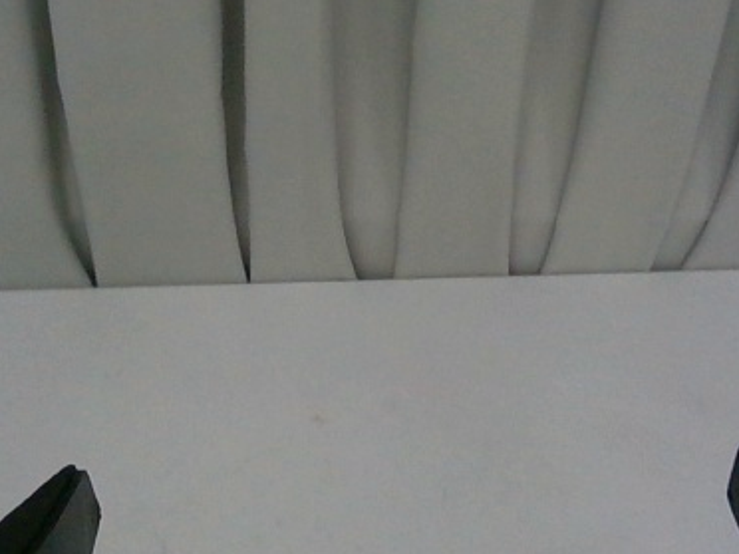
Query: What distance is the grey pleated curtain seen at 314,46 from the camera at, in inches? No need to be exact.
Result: 19
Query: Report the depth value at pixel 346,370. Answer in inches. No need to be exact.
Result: 22
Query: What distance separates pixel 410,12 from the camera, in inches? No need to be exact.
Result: 20
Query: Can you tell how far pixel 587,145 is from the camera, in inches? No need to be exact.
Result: 22
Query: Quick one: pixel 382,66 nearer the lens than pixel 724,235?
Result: yes
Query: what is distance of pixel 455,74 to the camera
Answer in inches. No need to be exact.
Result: 20
